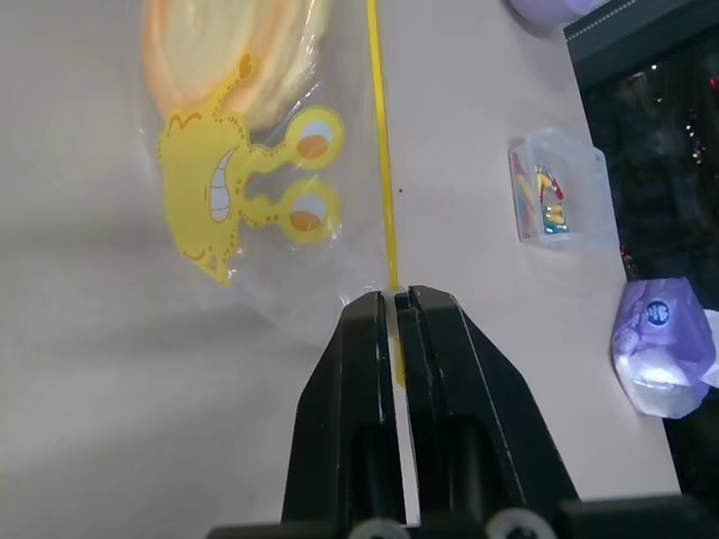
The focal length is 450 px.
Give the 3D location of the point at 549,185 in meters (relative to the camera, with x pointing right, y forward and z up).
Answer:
(0.180, 0.408, 0.075)

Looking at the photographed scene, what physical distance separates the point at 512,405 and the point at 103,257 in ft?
0.548

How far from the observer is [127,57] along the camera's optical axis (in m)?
0.194

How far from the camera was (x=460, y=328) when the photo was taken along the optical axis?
2.97 inches

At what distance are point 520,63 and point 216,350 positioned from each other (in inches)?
16.31

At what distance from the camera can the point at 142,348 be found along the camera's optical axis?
17.6 centimetres

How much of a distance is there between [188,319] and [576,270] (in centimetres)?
37.1

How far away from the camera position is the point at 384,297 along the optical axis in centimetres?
9.7

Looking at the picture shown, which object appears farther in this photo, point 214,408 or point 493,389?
point 214,408

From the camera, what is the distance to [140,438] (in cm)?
17.0

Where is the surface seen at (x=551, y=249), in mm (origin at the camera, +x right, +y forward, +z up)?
(177, 400, 16)

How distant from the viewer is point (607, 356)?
0.428 m

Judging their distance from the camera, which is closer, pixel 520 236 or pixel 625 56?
pixel 520 236

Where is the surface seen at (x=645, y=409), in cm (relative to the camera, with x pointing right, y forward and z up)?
(28.5, 42.9, -14.1)

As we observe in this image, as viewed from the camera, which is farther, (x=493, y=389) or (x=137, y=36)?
(x=137, y=36)

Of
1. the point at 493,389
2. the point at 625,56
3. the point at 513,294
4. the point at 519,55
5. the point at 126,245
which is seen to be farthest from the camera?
the point at 625,56

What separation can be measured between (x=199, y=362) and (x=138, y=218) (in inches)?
2.60

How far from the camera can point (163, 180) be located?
191 millimetres

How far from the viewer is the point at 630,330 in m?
0.432

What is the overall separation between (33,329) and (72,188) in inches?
2.23

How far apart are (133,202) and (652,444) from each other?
20.62 inches

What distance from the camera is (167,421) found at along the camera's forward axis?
177mm

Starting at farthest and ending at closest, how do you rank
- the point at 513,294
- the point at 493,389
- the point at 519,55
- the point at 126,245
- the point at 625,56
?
1. the point at 625,56
2. the point at 519,55
3. the point at 513,294
4. the point at 126,245
5. the point at 493,389
